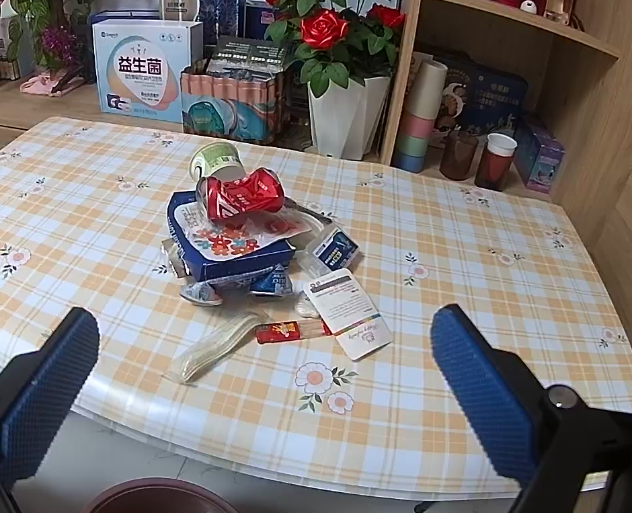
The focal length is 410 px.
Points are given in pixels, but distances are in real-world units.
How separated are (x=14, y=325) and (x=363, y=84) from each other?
0.667 m

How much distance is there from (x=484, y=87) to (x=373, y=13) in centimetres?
39.3

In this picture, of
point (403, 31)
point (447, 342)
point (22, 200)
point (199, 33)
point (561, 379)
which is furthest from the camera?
point (199, 33)

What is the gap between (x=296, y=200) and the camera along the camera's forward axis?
66.2cm

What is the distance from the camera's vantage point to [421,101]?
2.398 feet

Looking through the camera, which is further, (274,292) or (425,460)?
(274,292)

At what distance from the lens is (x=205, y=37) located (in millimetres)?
864

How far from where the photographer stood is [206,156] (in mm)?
592

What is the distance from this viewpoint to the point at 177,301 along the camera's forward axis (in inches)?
18.49

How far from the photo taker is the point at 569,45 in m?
0.736

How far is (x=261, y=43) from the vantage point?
85.4cm

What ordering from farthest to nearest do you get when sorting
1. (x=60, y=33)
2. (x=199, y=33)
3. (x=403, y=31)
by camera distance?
(x=60, y=33), (x=199, y=33), (x=403, y=31)

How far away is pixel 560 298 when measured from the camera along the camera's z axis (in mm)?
560

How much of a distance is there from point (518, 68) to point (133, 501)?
1222 millimetres

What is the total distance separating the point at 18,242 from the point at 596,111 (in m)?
1.048

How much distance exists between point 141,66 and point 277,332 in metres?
0.723

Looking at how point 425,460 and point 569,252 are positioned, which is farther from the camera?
point 569,252

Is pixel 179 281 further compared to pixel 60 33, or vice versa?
pixel 60 33

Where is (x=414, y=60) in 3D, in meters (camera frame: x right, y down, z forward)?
(0.209, -0.385, 0.753)

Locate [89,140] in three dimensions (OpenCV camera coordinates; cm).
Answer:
(-46.2, -22.7, 73.0)

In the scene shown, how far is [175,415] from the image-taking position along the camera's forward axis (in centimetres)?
36.6

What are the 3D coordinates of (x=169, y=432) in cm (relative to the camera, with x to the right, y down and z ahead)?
(-13.4, 17.5, 35.9)

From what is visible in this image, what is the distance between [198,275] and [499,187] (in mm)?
660
